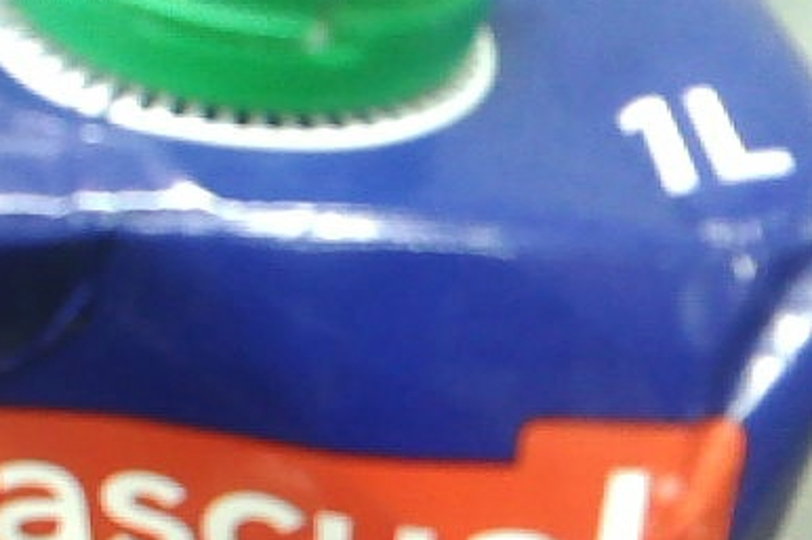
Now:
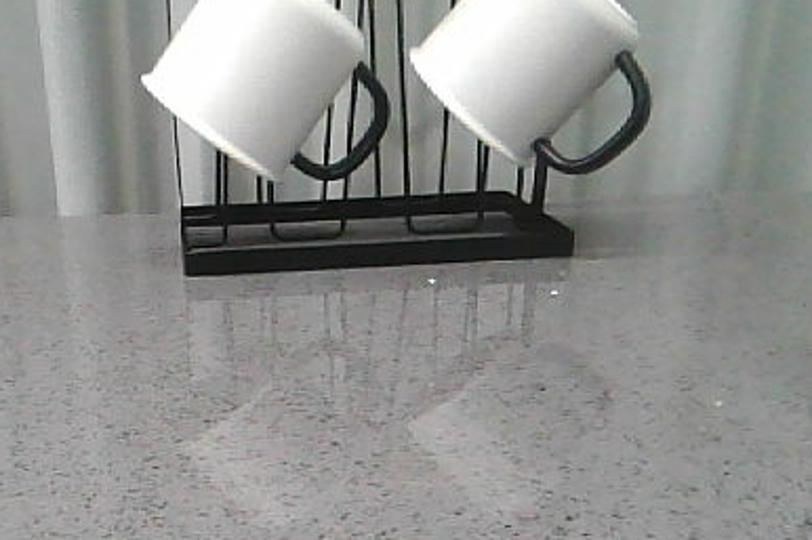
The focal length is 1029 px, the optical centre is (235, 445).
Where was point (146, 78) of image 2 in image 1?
out of view
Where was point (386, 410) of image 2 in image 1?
out of view
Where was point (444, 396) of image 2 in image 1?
out of view
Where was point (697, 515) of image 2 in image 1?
out of view
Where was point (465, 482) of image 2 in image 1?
out of view
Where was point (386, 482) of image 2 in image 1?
out of view
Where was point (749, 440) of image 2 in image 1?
out of view
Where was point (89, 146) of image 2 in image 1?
out of view
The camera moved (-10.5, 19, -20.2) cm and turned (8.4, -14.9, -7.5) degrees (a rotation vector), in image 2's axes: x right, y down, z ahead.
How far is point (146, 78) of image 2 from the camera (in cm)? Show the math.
In image 1: out of view, so can't triangulate
Estimated depth ≈ 54.6 cm
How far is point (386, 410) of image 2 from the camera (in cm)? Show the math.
In image 1: out of view, so can't triangulate
Estimated depth ≈ 40.1 cm
